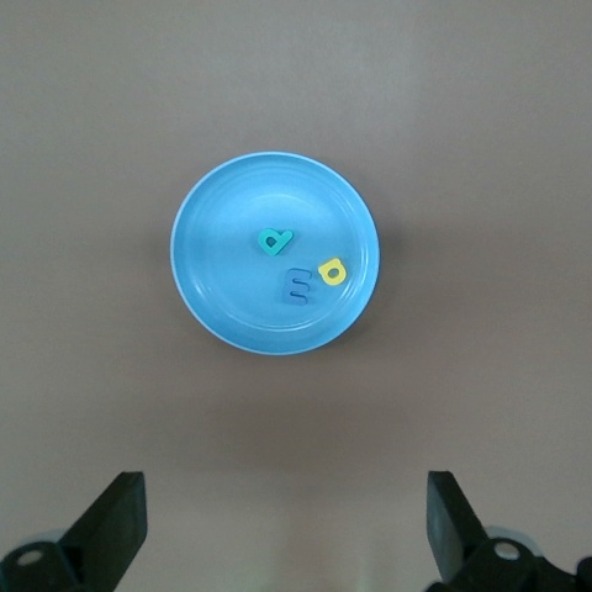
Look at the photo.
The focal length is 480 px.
**At what distance from the camera does the blue plate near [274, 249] appear (centimeters)?**
46.8 cm

**In the image from the wrist camera, what shift lines the gripper up on the blue plate (centimeters)?**
Left by 3.3 cm; up by 8.6 cm

